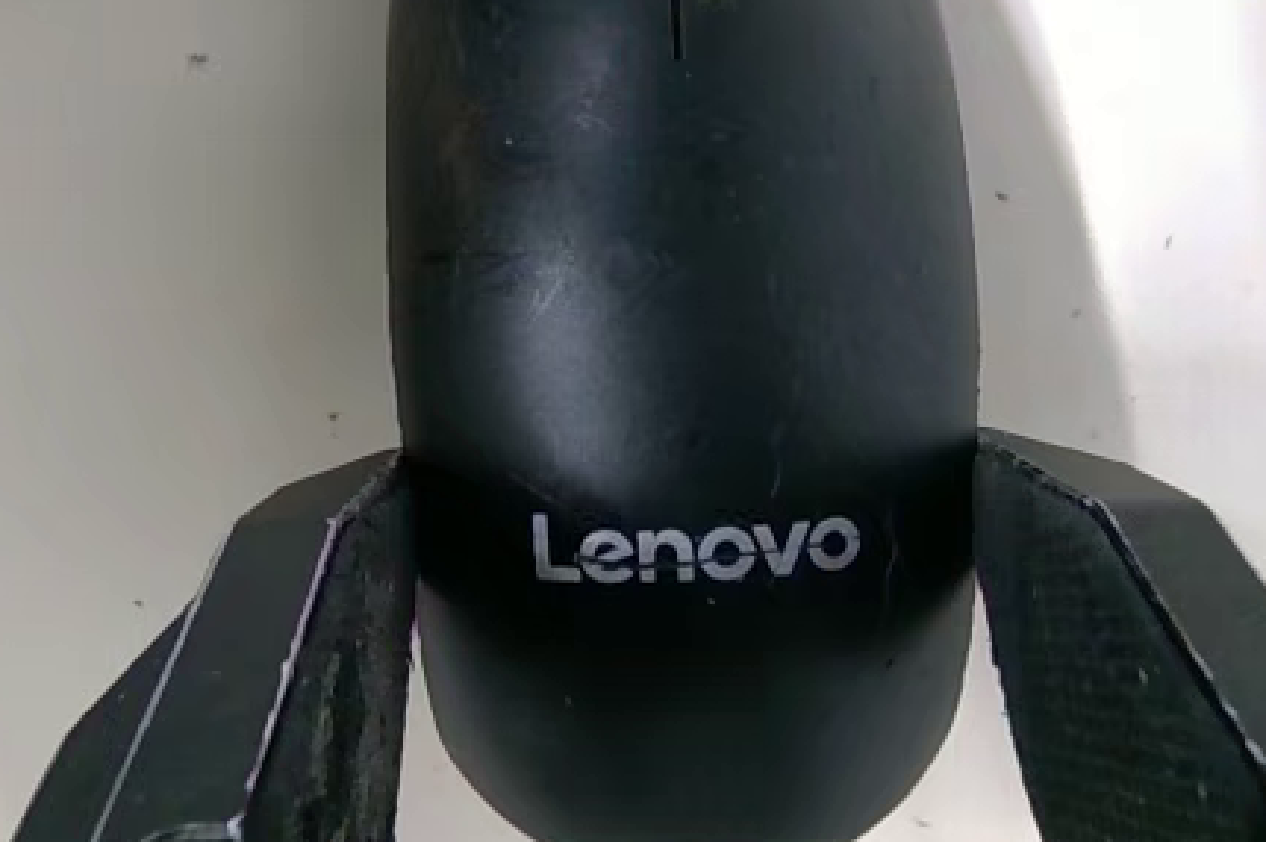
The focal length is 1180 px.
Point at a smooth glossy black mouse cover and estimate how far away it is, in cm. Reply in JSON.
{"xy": [687, 328], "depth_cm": 9.0}
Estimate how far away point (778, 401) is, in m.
0.089
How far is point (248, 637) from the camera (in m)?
0.065
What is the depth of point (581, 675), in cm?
9.1
